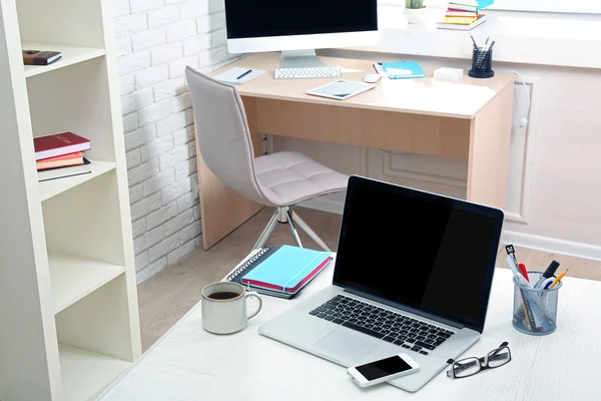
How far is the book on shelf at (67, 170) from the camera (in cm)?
226.8
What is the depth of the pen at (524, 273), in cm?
165.3
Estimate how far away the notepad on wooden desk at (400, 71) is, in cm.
339.5
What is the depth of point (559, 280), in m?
1.61
